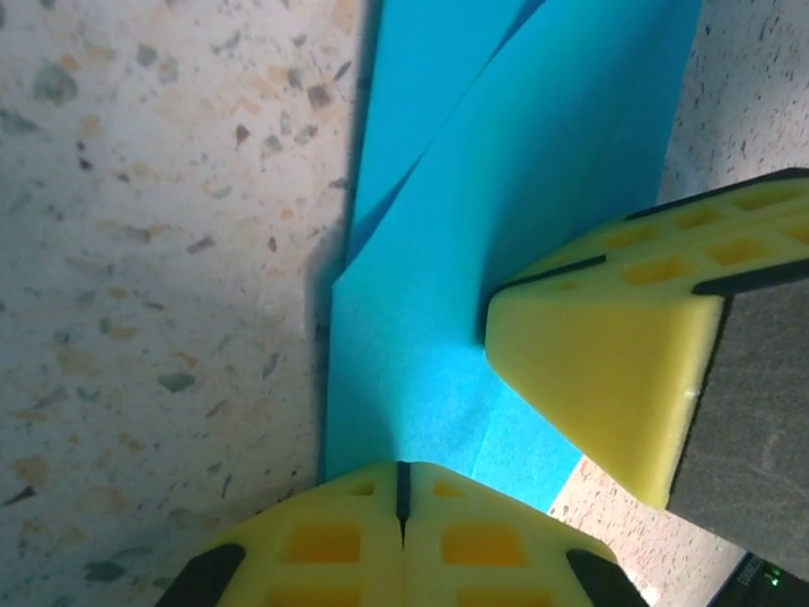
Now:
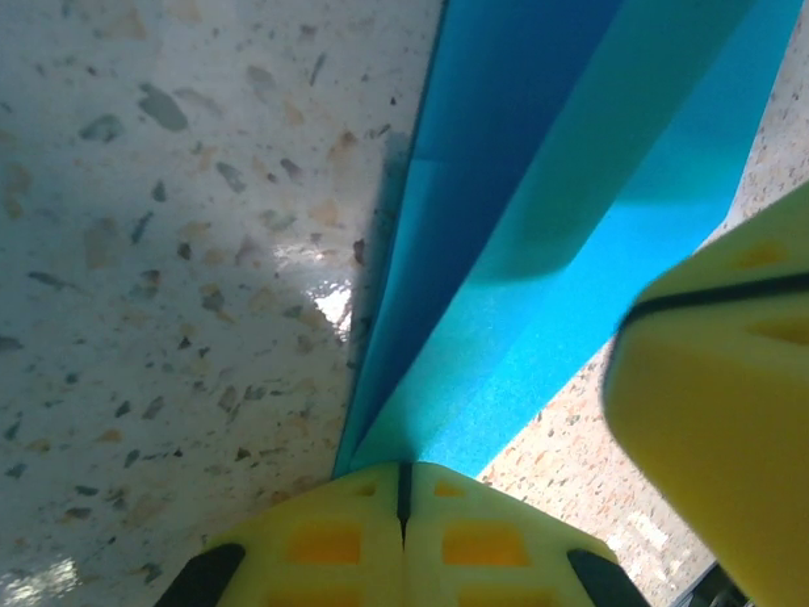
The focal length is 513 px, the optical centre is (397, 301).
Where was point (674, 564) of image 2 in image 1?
out of view
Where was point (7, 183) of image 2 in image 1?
out of view
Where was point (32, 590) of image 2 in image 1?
out of view
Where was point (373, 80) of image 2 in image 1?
[274, 469]
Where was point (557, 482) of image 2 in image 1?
out of view
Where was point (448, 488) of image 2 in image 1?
on the gripper
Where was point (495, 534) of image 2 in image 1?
on the gripper
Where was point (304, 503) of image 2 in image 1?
on the gripper
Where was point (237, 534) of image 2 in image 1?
on the gripper
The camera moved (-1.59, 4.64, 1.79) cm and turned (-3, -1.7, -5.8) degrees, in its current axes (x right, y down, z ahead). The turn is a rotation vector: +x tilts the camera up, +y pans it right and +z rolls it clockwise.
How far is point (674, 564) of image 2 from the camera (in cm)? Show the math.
Same point in image 1: out of view, so can't triangulate
Depth ≈ 24.5 cm
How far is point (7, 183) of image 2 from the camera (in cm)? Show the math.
Same point in image 1: out of view, so can't triangulate
Depth ≈ 4.5 cm
